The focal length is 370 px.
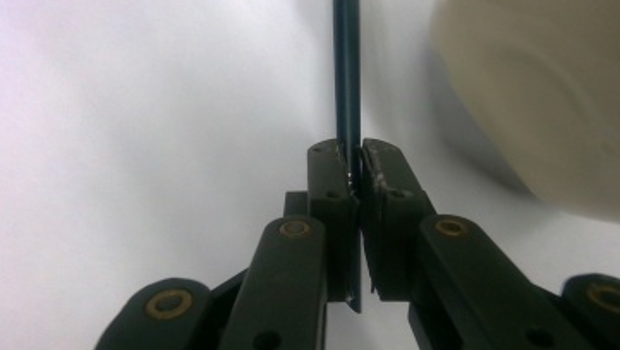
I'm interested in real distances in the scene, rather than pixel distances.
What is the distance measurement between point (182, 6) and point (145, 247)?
0.087 m

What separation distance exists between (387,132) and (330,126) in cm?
1.9

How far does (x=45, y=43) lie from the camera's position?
142 millimetres

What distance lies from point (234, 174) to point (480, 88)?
3.22 inches

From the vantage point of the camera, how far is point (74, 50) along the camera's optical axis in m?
0.140

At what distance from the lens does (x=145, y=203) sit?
5.28 inches

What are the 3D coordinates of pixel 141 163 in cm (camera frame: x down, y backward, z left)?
(-0.4, -13.5, 6.0)

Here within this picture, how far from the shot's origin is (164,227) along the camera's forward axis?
133 millimetres

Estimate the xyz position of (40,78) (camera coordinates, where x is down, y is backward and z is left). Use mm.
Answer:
(-36, -141, 99)

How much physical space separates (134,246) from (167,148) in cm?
3.7

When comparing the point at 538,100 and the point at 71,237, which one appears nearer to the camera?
the point at 538,100

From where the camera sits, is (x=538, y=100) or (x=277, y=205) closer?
(x=538, y=100)

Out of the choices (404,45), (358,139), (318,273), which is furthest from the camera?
(404,45)

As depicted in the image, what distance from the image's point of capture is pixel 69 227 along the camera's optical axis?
0.451 feet

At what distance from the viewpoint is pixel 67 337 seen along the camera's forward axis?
0.136 metres

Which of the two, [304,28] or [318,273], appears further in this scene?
[304,28]

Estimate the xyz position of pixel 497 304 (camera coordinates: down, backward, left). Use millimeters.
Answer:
(19, -53, -28)

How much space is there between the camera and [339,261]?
81 mm

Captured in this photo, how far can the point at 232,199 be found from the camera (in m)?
0.130

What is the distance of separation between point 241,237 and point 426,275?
0.243ft

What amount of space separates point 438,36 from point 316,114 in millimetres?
45

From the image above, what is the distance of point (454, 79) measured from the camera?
116mm

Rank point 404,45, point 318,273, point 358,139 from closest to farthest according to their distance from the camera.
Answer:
1. point 318,273
2. point 358,139
3. point 404,45
